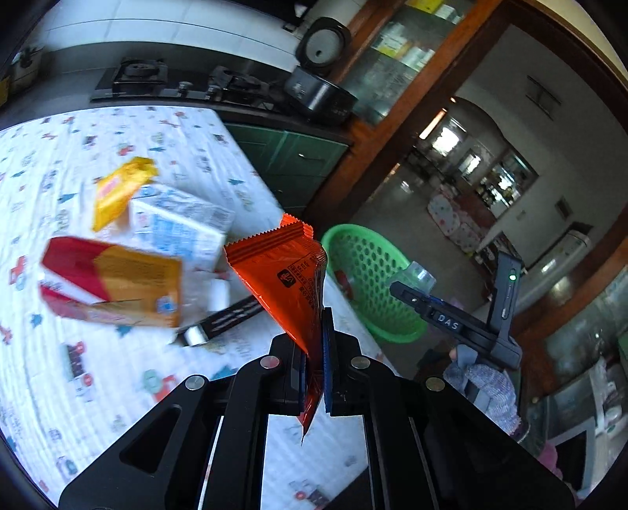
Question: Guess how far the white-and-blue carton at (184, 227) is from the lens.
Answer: 205 millimeters

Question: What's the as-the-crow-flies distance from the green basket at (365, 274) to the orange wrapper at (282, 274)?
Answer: 524 millimeters

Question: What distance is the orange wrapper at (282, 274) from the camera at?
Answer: 93 millimeters

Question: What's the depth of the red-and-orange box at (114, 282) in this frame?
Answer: 130 millimeters

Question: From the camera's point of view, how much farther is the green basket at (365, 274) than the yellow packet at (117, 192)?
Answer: 413 millimeters

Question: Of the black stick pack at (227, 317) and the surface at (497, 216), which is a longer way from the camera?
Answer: The surface at (497, 216)

